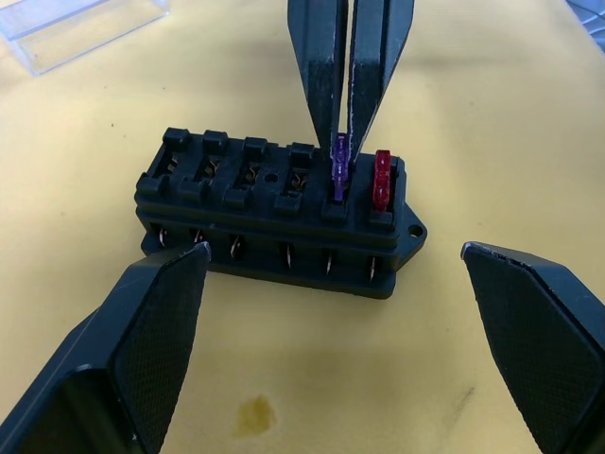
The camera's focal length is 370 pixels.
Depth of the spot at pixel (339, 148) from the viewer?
11.6 centimeters
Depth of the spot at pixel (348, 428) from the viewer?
10.9 centimeters
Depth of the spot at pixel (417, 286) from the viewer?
13.4 centimeters
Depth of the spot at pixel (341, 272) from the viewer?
12.9 centimeters
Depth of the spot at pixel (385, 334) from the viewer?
12.5 centimeters
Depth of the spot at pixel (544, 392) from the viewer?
6.8 centimeters
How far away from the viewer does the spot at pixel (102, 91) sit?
19.9 centimeters
